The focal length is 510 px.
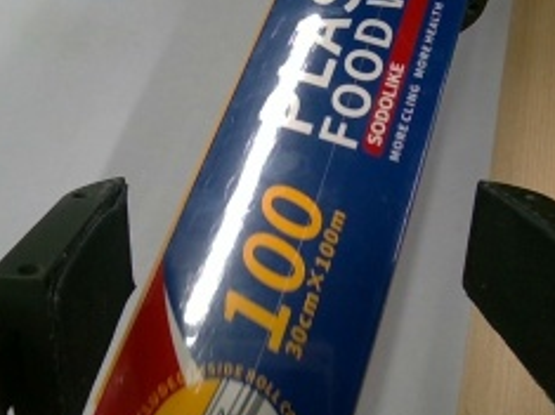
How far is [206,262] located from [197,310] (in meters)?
0.010

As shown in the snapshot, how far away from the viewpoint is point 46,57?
9.69 inches

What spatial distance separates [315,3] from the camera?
13.1cm

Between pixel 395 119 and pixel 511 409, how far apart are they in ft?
0.521

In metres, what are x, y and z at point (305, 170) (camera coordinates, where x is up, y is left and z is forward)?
(0.008, -0.006, 0.116)

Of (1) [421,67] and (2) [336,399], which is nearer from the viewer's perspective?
(2) [336,399]

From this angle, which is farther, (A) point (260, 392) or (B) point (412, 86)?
(B) point (412, 86)

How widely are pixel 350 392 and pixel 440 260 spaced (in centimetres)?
13.6

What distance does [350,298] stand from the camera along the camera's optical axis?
10.8 centimetres

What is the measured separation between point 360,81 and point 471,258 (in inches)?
1.93

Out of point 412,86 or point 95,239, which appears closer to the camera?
point 95,239

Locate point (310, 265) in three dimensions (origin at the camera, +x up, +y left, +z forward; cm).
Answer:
(-1.2, -0.7, 10.9)

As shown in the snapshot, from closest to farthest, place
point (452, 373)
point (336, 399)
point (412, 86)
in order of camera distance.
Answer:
point (336, 399)
point (412, 86)
point (452, 373)

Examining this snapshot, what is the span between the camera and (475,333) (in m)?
0.230

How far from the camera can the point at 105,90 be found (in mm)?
242

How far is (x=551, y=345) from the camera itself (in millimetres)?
82

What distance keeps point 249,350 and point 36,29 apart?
225 millimetres

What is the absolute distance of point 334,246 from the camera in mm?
111

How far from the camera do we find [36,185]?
22.0cm

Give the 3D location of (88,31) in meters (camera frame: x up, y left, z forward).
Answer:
(0.090, 0.097, 0.255)

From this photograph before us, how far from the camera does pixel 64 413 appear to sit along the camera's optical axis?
73 millimetres

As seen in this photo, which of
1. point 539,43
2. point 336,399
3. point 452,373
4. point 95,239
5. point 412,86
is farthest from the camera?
point 539,43

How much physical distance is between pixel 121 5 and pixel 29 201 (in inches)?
4.58
